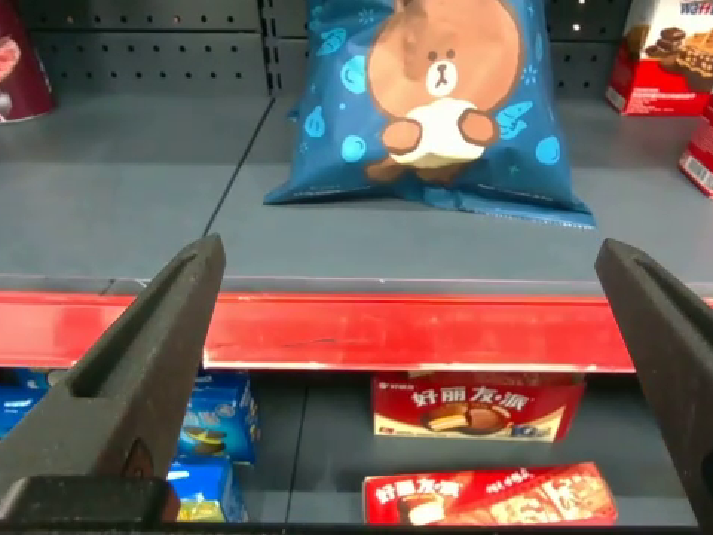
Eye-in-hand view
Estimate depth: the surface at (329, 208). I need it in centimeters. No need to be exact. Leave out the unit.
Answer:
32
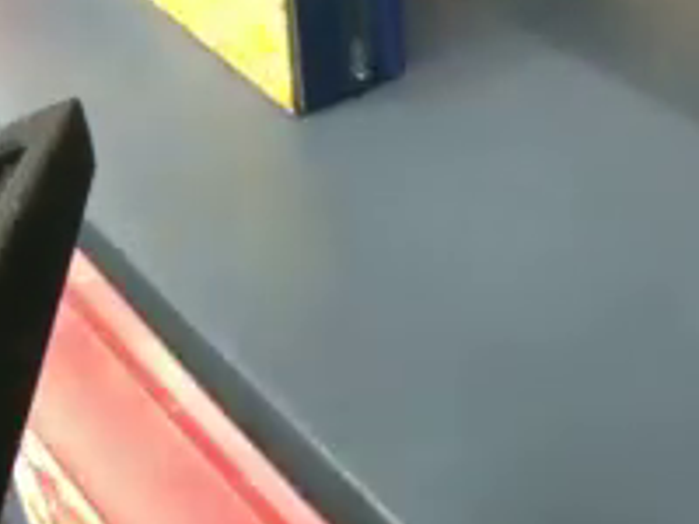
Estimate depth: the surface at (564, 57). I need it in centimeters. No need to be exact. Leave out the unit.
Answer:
31
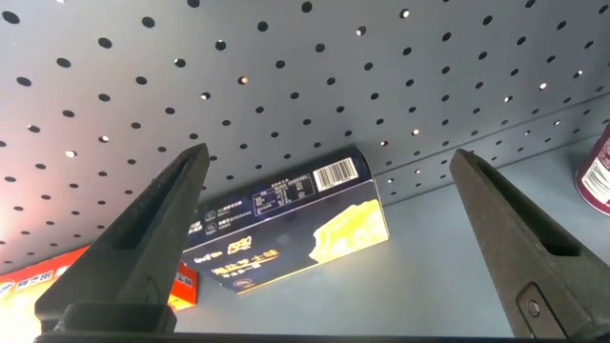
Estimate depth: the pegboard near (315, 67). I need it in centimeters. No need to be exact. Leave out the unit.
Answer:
19
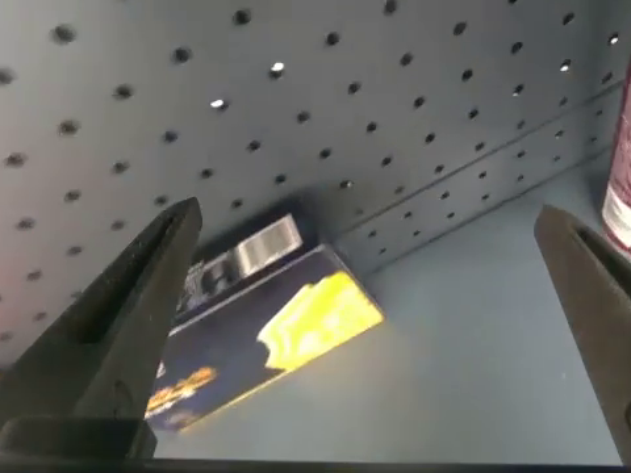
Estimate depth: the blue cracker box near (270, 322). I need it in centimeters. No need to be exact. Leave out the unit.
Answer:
22
